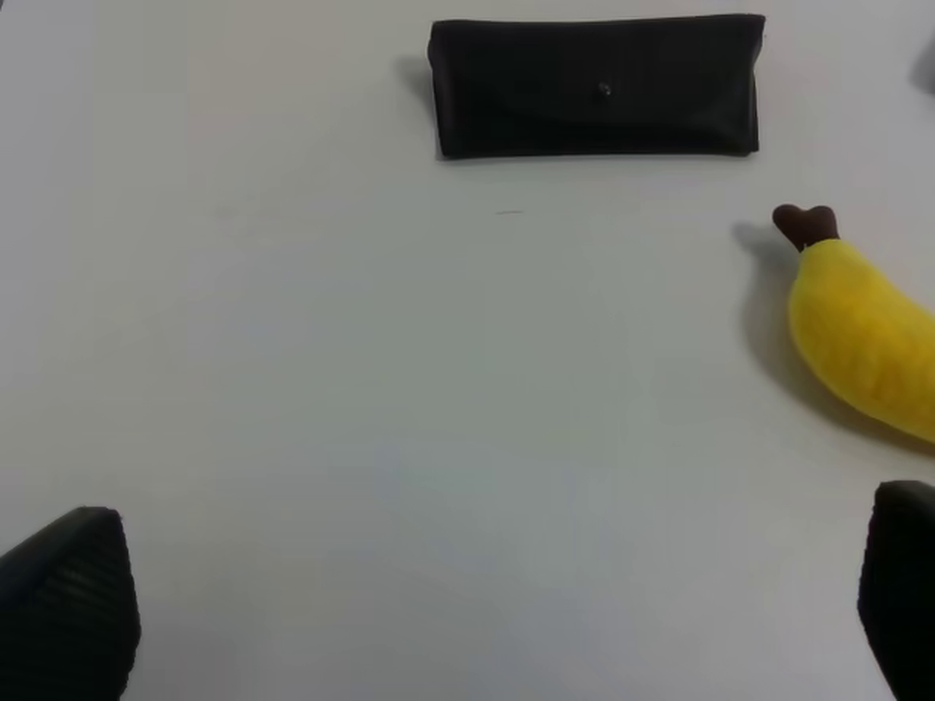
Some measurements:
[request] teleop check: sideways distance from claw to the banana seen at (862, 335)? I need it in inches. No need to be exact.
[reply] 6 to the right
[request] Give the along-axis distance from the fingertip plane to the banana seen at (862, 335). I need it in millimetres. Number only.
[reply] 238
